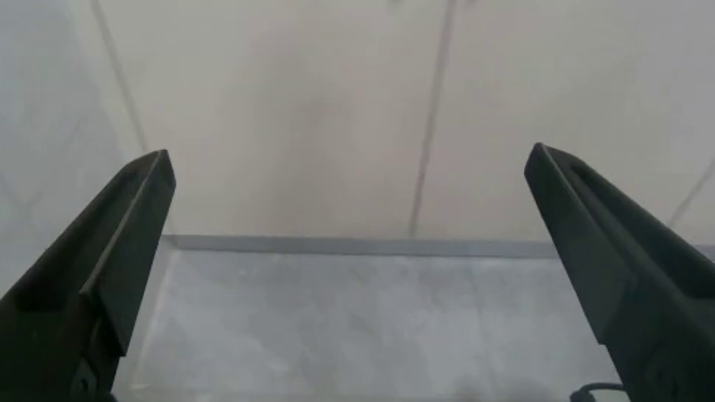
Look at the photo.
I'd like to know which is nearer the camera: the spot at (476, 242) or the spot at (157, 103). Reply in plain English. That's the spot at (157, 103).
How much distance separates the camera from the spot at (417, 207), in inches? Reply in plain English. Close to 28.6 inches.
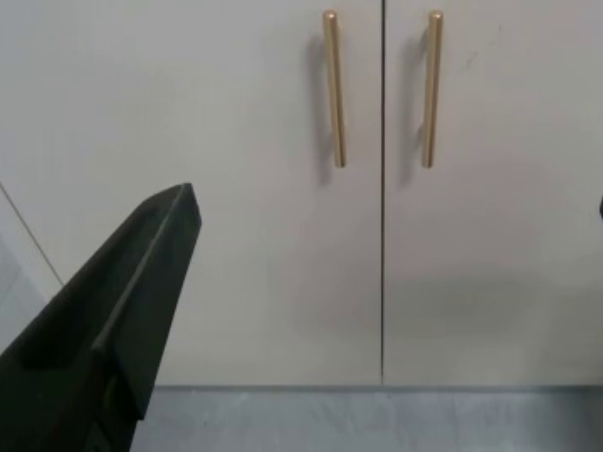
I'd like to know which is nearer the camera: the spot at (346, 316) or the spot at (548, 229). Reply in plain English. That's the spot at (548, 229).
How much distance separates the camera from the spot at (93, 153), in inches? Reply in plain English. Close to 20.3 inches.
